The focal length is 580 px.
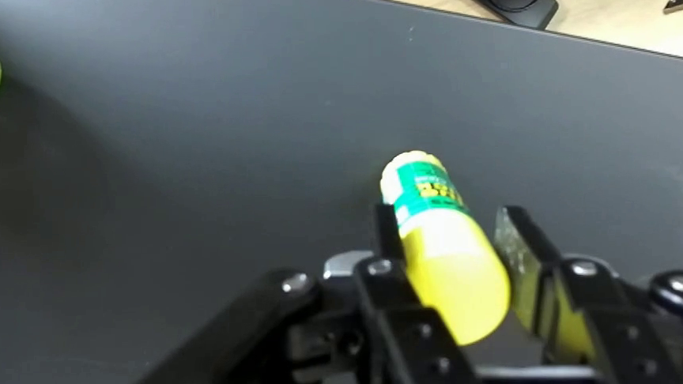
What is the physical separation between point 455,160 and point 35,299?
8.19 inches

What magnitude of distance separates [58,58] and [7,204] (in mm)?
72

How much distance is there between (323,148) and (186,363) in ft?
0.579

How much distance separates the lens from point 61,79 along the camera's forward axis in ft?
0.851

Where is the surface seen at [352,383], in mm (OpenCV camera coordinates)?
(5, 94, 286)

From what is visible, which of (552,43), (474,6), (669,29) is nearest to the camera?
(552,43)

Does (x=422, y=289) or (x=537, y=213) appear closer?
(x=422, y=289)

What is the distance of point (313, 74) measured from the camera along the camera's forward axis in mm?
259

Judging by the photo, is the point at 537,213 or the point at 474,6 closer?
the point at 537,213

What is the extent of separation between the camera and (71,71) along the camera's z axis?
0.259 metres

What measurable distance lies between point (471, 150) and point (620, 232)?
82 millimetres

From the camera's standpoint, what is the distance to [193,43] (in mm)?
257

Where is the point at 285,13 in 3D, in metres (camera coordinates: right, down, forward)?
(-0.025, -0.079, 0.255)

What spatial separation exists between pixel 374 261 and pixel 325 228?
14.3 cm

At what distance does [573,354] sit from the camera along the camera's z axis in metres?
0.111

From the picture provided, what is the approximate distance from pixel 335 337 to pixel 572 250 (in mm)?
190

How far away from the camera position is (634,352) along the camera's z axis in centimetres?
9.3

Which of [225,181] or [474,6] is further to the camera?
[474,6]

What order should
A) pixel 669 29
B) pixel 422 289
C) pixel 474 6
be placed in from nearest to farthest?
pixel 422 289 → pixel 474 6 → pixel 669 29

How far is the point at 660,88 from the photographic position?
26.2 centimetres

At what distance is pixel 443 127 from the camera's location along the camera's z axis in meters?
0.264

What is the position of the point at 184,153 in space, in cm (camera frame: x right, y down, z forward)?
(-7.2, -1.8, 26.5)

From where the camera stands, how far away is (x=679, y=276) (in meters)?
0.123
